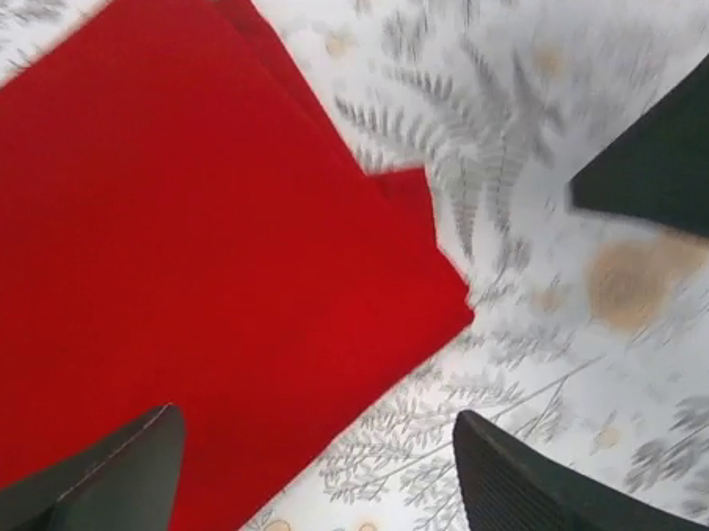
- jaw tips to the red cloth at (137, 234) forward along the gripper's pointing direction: 12.5 cm
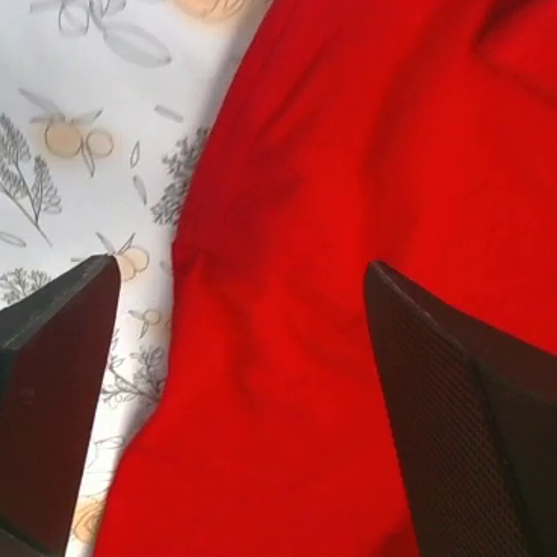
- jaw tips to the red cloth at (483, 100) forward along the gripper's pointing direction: 6.7 cm
